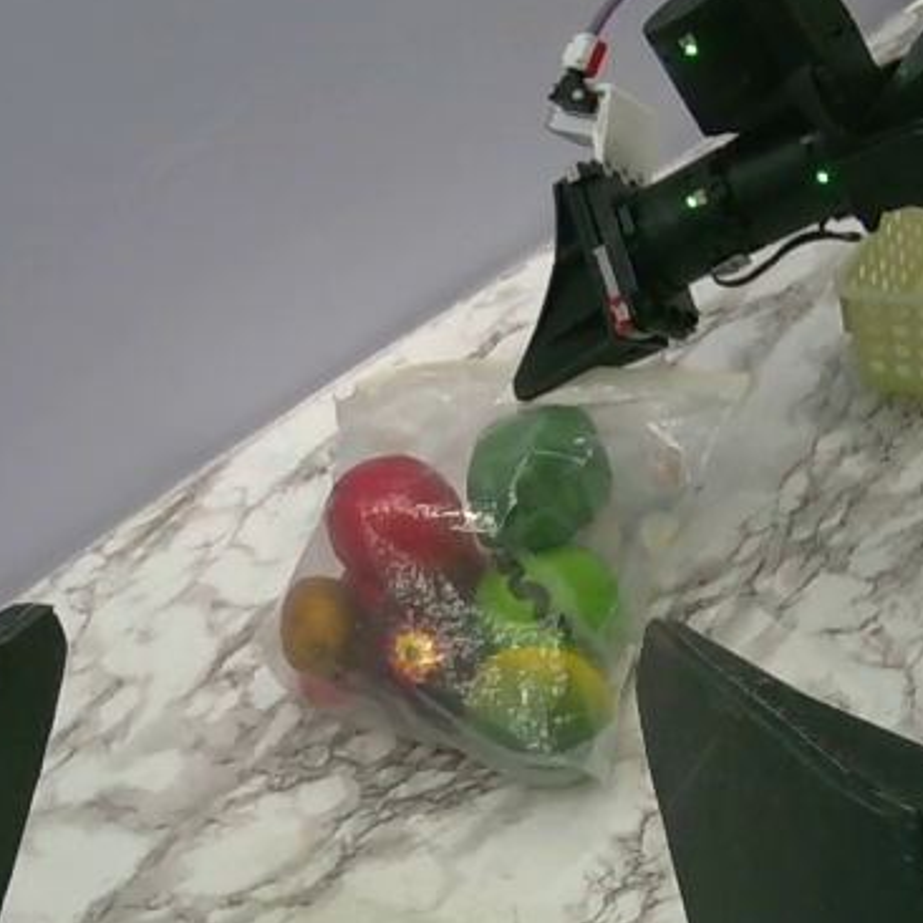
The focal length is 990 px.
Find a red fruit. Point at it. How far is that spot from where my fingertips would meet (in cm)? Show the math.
Where the fingertips would meet: at (340, 643), depth ≈ 14.9 cm
Red fruit: at (394, 518), depth ≈ 51.9 cm
Forward = object depth − fingertip depth = 51.9 − 14.9 = 37.0 cm
Right of the fingertips ≈ 1.3 cm
Down from the fingertips ≈ -1.9 cm
Distance = √(forward² + right² + down²) = √(37.0² + 1.3² + (-1.9)²) = 37.1 cm
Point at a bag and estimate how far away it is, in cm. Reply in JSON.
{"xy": [467, 596], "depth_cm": 50.7}
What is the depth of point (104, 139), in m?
0.689
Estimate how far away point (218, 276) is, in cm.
77.7
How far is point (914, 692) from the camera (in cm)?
48.2
